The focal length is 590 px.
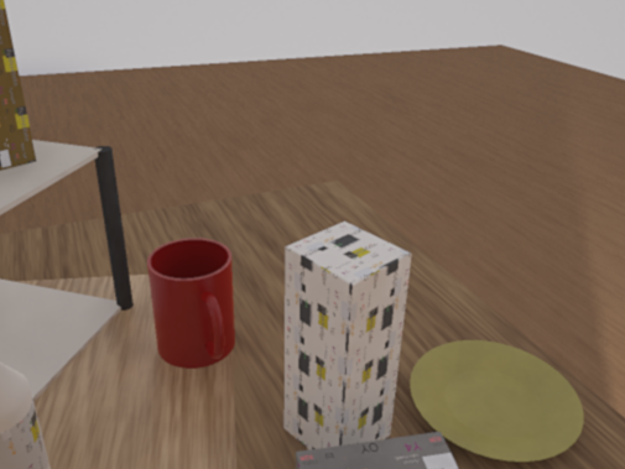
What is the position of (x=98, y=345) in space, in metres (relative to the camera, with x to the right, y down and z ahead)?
(-0.241, 0.125, 0.677)

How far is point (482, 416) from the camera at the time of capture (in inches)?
23.21

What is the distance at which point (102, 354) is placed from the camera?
0.664 meters

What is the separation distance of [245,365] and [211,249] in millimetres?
134

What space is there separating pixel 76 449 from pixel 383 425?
0.923ft

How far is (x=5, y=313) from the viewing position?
2.350 feet

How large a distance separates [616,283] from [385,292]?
1937 millimetres

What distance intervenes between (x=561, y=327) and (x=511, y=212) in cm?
83.2

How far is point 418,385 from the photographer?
0.612 meters

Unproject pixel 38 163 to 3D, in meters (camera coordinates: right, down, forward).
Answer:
(-0.276, -0.071, 0.604)

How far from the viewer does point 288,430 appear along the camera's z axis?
56.9cm

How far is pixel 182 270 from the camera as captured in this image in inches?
26.83

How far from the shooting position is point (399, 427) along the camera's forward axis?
58.0 centimetres

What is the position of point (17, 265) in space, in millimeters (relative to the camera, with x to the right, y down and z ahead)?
(-404, 42, 822)

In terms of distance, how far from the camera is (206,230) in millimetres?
924

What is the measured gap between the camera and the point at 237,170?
294.0 centimetres
